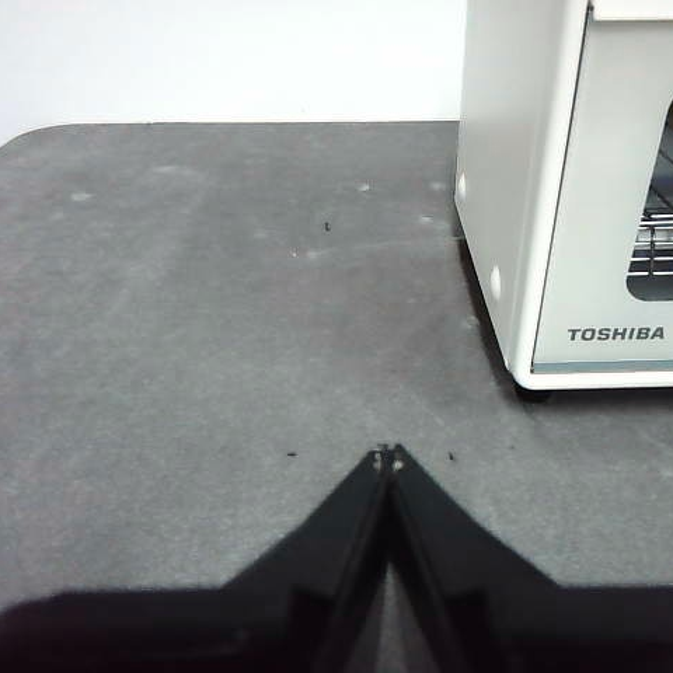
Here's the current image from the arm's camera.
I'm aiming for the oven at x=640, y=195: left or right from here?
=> right
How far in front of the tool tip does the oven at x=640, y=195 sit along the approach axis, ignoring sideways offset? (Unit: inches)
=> 5.1
